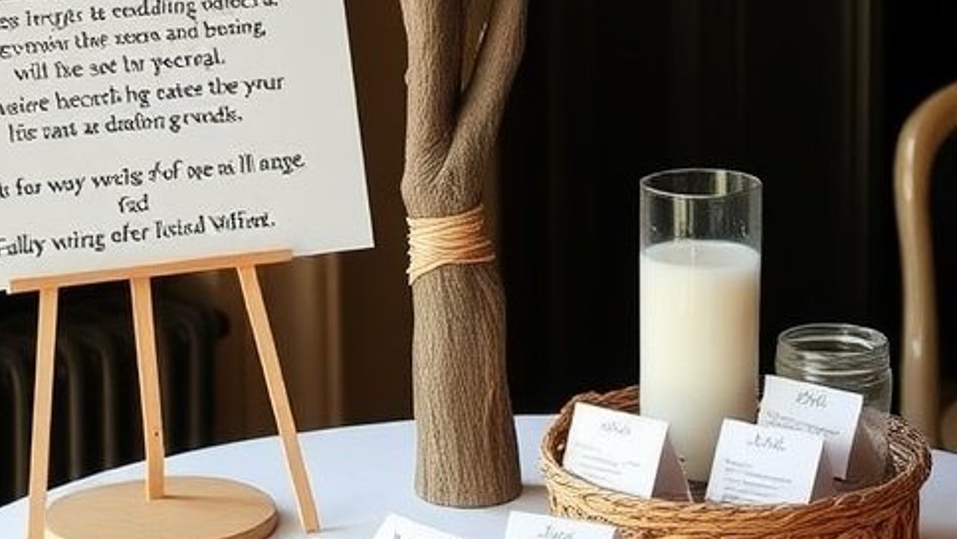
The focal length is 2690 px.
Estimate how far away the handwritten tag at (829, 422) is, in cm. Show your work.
Edges: (758, 418), (888, 446)
Actual size ≈ 8.7 cm
Apparent size = √((888 − 758)² + (446 − 418)²) = 133 px
Depth = focal length × actual size ÷ apparent size = 2690 × 8.7 ÷ 133 = 176.0 cm
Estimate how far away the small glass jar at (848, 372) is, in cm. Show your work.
Edges: (848, 323), (848, 485)
Actual size ≈ 10.8 cm
Apparent size = 485 − 323 = 162 px
Depth = focal length × actual size ÷ apparent size = 2690 × 10.8 ÷ 162 = 179.3 cm
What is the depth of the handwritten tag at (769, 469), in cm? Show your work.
Edges: (708, 476), (831, 476)
Actual size ≈ 7.9 cm
Apparent size = 831 − 708 = 123 px
Depth = focal length × actual size ÷ apparent size = 2690 × 7.9 ÷ 123 = 172.8 cm
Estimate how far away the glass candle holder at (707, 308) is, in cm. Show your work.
Edges: (699, 170), (699, 487)
Actual size ≈ 21.5 cm
Apparent size = 487 − 170 = 317 px
Depth = focal length × actual size ÷ apparent size = 2690 × 21.5 ÷ 317 = 182.4 cm
